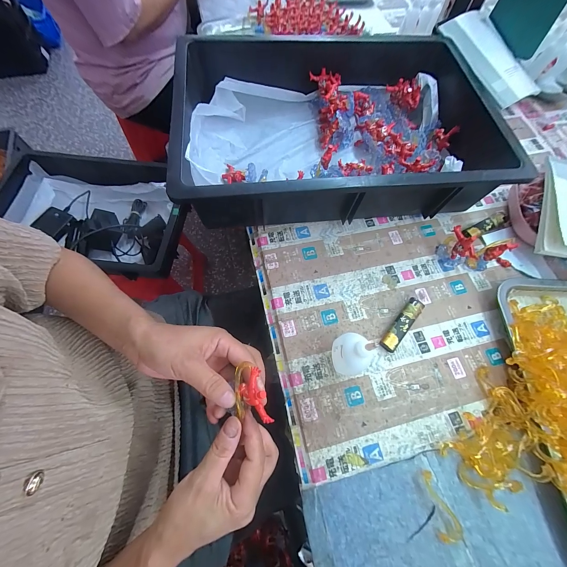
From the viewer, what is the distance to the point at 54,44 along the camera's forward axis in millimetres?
1740

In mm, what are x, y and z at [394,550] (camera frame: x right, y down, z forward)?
(106, 255, 233)

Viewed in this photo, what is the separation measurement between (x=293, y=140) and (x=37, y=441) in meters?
0.48

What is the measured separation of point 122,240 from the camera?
2.063ft

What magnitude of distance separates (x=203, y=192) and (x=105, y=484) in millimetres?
306

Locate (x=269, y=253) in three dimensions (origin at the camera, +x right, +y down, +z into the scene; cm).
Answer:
(-2.0, -4.3, 34.8)

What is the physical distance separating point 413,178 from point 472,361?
239 millimetres

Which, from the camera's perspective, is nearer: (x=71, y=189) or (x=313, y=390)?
(x=313, y=390)

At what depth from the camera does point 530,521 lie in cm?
24.7

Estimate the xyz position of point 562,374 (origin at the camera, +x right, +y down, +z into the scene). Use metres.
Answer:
(0.293, 0.096, 0.256)

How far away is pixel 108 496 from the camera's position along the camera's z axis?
0.23 meters

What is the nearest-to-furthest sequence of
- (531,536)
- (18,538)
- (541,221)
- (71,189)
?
(18,538) → (531,536) → (541,221) → (71,189)

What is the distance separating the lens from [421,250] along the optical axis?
14.32 inches

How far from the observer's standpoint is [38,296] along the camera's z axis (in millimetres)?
281

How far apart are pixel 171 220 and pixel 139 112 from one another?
43.6 cm

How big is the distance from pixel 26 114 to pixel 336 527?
242.6 cm

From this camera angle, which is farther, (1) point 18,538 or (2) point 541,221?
(2) point 541,221

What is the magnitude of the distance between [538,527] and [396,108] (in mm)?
602

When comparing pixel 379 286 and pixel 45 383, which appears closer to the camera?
pixel 45 383

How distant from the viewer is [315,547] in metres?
0.23

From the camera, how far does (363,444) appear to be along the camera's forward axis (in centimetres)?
26.7

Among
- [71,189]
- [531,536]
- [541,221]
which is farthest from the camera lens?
[71,189]

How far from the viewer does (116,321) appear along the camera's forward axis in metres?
0.26
